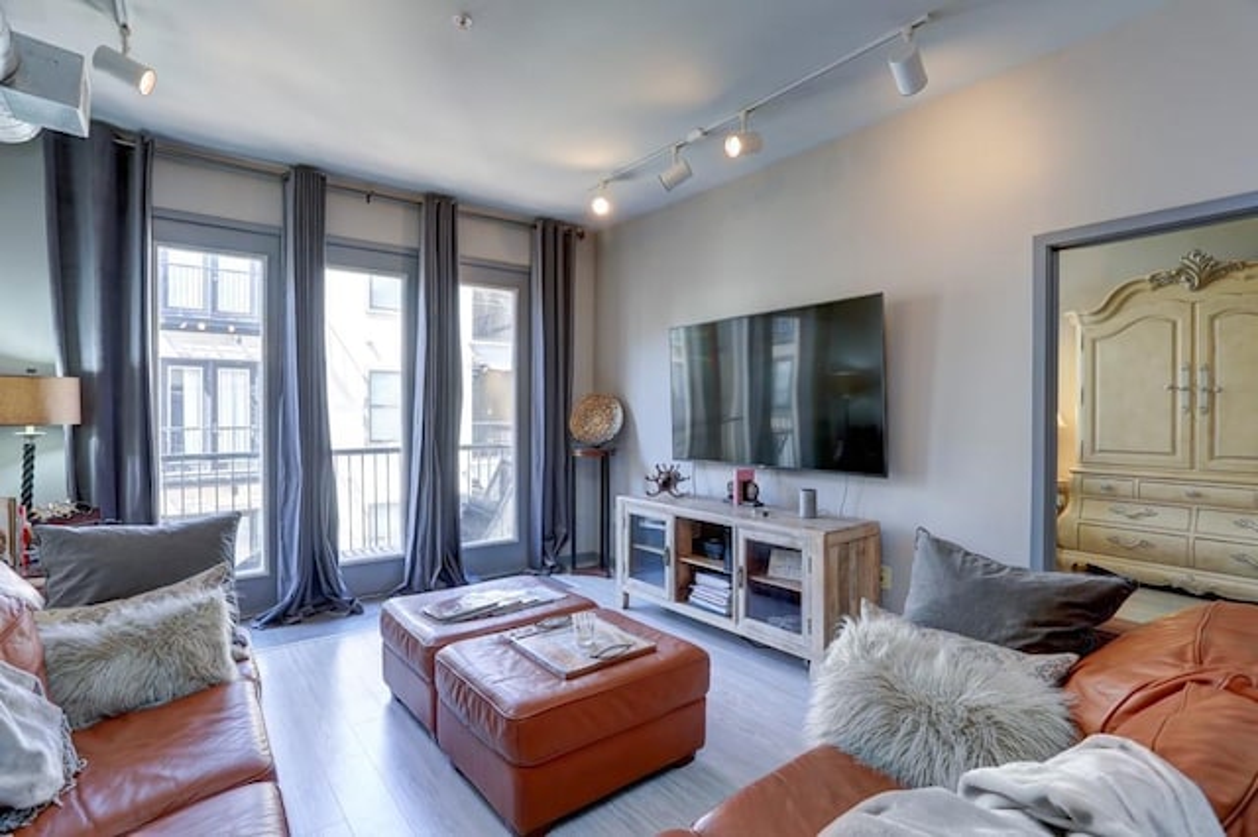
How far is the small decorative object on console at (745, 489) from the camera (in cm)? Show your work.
Endpoints: (743, 467), (743, 505)
True size ≈ 21.8 cm
Size in pixels = 505 - 467 = 38 px
Focal length ≈ 620 px
Distance from the camera = focal length * true size / size in pixels = 620 * 21.8 / 38 = 355.7 cm
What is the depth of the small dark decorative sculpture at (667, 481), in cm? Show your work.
Endpoints: (644, 479), (689, 479)
True size ≈ 29.8 cm
Size in pixels = 689 - 644 = 45 px
Distance from the camera = focal length * true size / size in pixels = 620 * 29.8 / 45 = 410.6 cm
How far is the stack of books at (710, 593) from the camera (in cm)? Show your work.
Endpoints: (713, 572), (714, 613)
True size ≈ 22.6 cm
Size in pixels = sqrt((714 - 713)^2 + (613 - 572)^2) = 41 px
Distance from the camera = focal length * true size / size in pixels = 620 * 22.6 / 41 = 341.8 cm
